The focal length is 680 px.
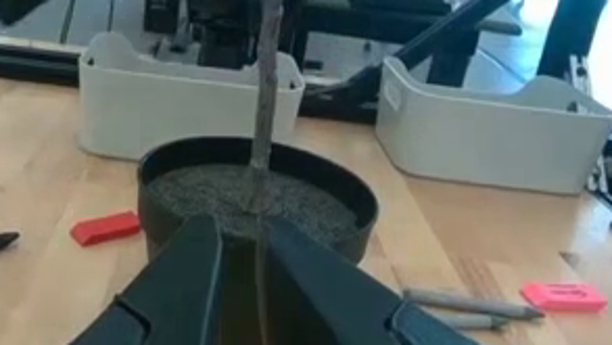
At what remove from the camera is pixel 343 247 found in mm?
329

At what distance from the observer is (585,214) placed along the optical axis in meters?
0.66

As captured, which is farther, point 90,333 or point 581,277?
point 581,277

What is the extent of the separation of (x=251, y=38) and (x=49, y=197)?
1.079ft

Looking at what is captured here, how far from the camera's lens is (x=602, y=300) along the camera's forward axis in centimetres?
51.0

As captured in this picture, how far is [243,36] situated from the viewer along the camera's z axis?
74.3 centimetres

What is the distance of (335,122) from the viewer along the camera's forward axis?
2.538 feet

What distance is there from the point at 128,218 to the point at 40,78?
33.7cm

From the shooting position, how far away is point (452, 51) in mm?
872

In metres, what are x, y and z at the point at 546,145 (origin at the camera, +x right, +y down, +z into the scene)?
(0.214, -0.026, 0.668)

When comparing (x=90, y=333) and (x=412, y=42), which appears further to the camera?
(x=412, y=42)

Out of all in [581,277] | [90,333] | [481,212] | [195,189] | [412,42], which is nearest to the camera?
[90,333]

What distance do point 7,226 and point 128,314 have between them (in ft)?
1.38

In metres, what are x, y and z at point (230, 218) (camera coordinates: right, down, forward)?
(-0.039, 0.023, 0.340)

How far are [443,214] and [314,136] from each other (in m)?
0.17

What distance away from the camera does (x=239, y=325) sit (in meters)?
0.33

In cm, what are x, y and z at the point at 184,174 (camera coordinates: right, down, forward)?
(-6.9, 0.1, 37.7)

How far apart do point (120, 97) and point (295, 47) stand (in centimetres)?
72.7

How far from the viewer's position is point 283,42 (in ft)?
3.88

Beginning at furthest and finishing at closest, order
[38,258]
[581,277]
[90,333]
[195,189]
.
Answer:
[581,277]
[38,258]
[195,189]
[90,333]

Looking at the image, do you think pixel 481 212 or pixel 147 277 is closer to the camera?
pixel 147 277

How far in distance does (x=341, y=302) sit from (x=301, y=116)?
0.70 metres

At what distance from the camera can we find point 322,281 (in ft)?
0.27
